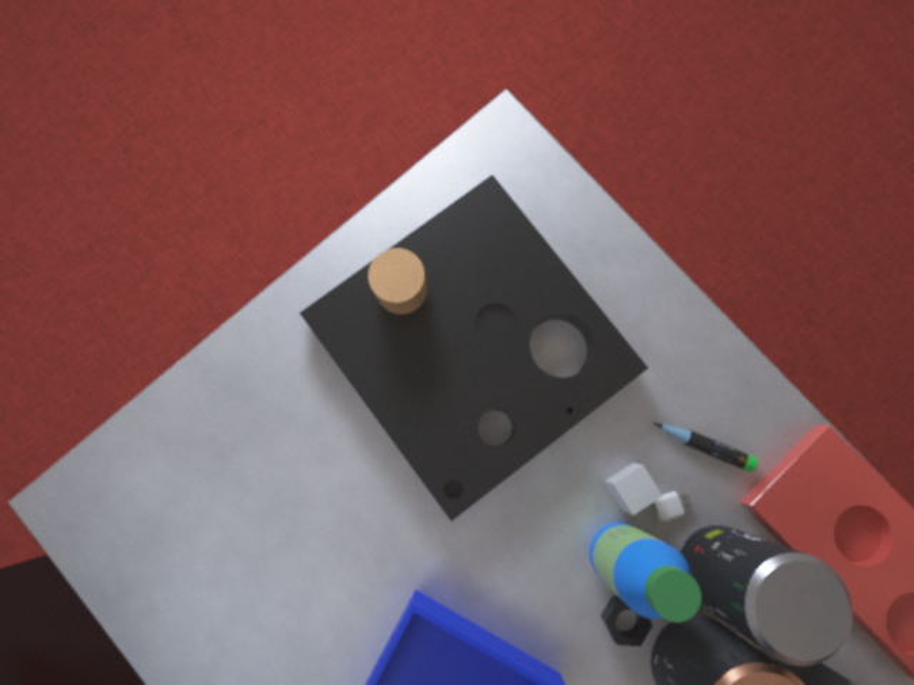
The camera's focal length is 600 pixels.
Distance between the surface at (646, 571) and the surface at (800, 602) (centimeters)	9 centimetres
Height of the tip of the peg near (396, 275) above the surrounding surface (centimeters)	4 centimetres
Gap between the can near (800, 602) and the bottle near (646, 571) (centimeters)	2 centimetres
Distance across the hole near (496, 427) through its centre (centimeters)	3 centimetres
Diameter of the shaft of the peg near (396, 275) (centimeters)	4 centimetres
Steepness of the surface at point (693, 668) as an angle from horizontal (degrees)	90 deg
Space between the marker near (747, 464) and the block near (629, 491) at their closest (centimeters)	4 centimetres
